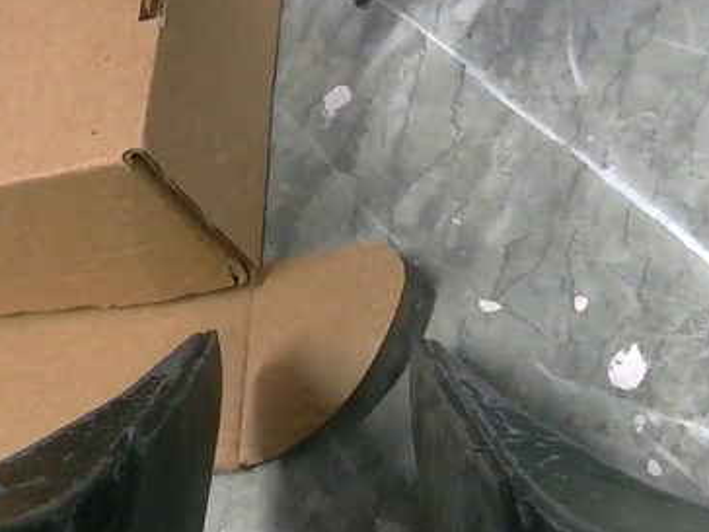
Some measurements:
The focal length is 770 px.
In the depth comparison of the point at 113,494 and the point at 505,287, the closer one is the point at 113,494.
The scene depth at the point at 110,238 is 6.0 inches.
The image puts the point at 119,304 at a depth of 6.9 inches.
The distance from the camera to the point at 485,67 is 7.2 inches.
The camera sees the point at 604,59 at a depth of 6.8 inches.
